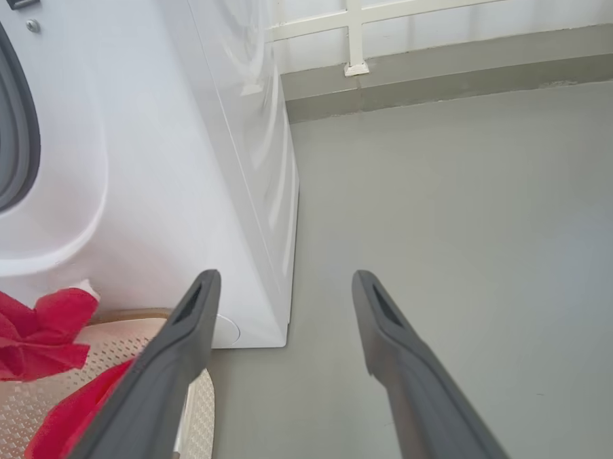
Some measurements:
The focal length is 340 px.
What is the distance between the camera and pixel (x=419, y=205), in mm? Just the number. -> 725
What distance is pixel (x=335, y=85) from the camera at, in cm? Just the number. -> 108.0
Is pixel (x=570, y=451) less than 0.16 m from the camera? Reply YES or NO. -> NO
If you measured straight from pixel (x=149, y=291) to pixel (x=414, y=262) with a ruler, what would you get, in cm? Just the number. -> 44.1
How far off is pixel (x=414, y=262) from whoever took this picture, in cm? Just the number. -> 60.8
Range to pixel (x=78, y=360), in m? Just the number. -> 0.269
